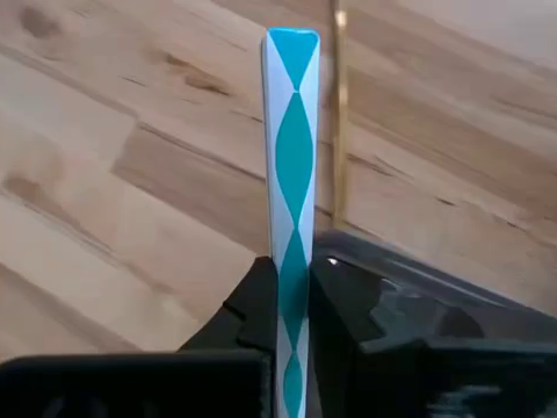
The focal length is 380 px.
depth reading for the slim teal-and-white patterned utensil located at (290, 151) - 0.088 meters
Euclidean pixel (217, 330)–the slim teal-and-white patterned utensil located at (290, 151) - 0.044 meters
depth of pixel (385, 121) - 0.238 meters
